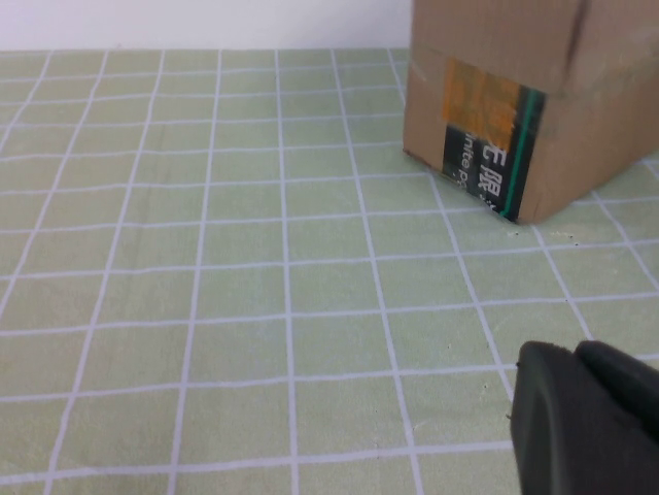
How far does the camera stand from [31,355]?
305mm

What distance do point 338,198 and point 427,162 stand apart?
70 mm

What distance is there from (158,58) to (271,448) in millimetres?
406

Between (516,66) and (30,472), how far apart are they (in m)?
0.29

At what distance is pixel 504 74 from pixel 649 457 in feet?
0.95

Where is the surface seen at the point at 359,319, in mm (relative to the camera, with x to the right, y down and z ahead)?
(18, 30, 320)

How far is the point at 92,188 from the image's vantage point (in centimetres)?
41.0

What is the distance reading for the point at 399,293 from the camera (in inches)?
13.14

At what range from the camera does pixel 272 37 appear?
0.56 metres

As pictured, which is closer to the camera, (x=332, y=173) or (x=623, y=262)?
(x=623, y=262)

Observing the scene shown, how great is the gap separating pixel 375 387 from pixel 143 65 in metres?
0.39

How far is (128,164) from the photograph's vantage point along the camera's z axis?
0.43 meters

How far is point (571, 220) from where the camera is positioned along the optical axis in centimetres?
37.8

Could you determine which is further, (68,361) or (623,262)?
(623,262)

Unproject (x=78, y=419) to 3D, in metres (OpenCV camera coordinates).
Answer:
(-0.109, 0.069, 0.278)

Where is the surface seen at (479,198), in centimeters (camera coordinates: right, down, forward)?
(9.6, -3.9, 39.1)

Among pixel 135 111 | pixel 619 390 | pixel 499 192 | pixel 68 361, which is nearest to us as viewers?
pixel 619 390

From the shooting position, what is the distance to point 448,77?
365 mm

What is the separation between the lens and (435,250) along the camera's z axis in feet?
1.18

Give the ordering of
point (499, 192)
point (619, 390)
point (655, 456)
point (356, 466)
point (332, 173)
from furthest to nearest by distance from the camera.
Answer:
point (332, 173)
point (499, 192)
point (356, 466)
point (619, 390)
point (655, 456)

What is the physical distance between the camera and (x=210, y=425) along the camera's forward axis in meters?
0.27

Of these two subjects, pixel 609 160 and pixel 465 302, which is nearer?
pixel 465 302

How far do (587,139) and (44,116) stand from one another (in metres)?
0.38
